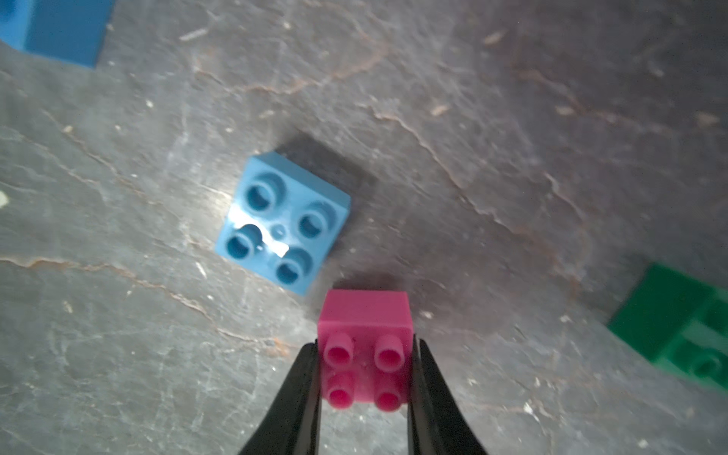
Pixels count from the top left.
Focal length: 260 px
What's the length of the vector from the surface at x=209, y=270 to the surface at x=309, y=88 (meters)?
They're about 0.077m apart.

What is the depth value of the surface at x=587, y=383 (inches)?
The surface at x=587, y=383 sits about 4.7in away.

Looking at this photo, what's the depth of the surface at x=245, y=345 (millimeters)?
Maybe 114mm.

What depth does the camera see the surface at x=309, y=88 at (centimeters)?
8.5cm.

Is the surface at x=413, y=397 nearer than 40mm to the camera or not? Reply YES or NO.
NO

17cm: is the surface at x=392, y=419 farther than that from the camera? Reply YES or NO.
NO

